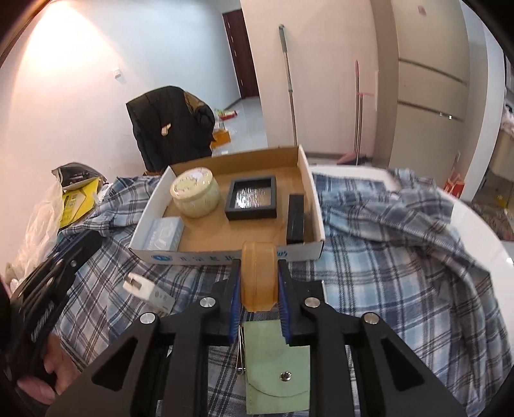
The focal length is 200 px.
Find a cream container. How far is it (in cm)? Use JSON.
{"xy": [195, 190], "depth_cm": 26.3}
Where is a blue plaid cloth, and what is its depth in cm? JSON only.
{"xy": [393, 258], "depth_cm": 19.1}
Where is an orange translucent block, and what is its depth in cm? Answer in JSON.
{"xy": [259, 269], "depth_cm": 10.5}
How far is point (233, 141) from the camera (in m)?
2.248
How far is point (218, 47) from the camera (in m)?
2.655
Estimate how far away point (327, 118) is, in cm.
135.9
